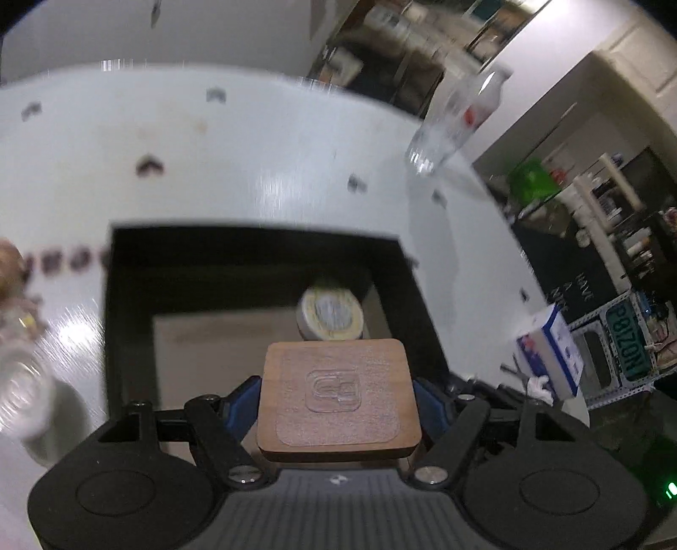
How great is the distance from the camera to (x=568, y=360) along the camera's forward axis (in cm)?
34.3

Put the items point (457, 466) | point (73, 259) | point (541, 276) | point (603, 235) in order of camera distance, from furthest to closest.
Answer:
1. point (541, 276)
2. point (603, 235)
3. point (73, 259)
4. point (457, 466)

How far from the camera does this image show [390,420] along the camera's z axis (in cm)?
11.9

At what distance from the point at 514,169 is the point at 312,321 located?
1951 millimetres

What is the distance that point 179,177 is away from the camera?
244mm

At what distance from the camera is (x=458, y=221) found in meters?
0.45

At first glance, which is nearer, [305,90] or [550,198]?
[305,90]

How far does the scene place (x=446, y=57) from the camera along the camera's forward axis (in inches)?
58.92

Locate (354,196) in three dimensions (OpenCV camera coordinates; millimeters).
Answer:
(20, -129, 346)

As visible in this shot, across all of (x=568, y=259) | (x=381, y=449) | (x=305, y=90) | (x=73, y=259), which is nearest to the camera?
(x=381, y=449)

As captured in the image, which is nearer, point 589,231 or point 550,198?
point 589,231

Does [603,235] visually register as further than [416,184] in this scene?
Yes

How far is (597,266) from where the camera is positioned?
109.1cm

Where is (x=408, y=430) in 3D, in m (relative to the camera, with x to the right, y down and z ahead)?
(0.028, 0.047, 0.115)

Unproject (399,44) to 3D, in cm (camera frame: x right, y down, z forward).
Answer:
(20.7, -89.1, 77.1)

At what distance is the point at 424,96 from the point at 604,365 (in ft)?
4.51

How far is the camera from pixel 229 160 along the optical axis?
28.1 cm

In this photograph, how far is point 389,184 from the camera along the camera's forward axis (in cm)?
39.7

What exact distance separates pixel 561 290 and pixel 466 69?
4.687 feet

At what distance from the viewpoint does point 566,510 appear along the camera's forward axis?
3.9cm

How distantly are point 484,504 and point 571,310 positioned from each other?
1599mm

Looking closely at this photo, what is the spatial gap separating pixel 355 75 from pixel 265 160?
0.82 meters

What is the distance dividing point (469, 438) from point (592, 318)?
1523 millimetres
